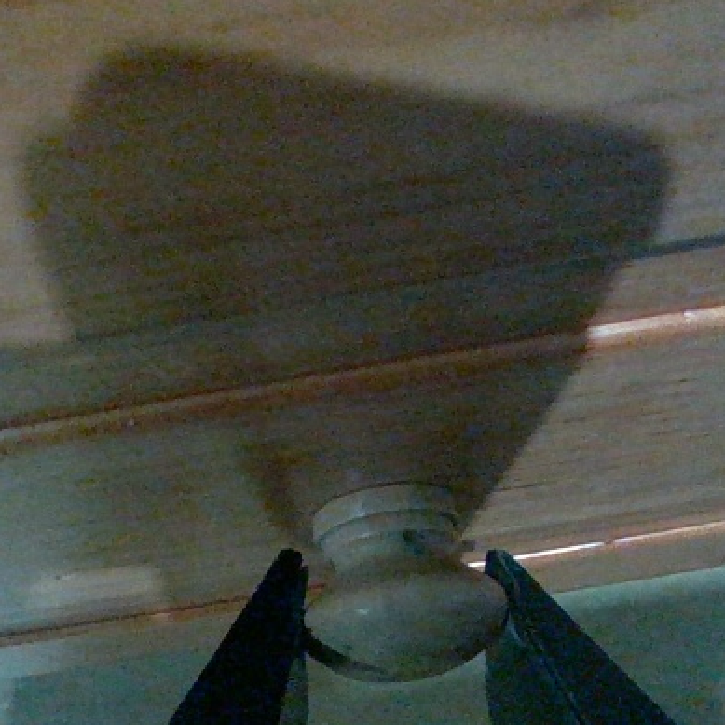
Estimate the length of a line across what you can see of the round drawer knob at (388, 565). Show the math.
Physical size ≈ 2.3 cm
Edges: (359, 491), (431, 675)
Size in pixels = √((431 − 359)² + (675 − 491)²) = 198 px
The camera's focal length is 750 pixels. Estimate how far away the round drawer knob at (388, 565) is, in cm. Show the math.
Distance = focal length × physical size / size in pixels = 750 × 2.3 / 198 = 8.7 cm
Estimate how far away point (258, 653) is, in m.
0.075
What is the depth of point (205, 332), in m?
0.064
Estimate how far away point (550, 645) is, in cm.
7.8
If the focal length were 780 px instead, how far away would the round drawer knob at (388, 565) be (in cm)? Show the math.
Distance = focal length × physical size / size in pixels = 780 × 2.3 / 198 = 9.1 cm
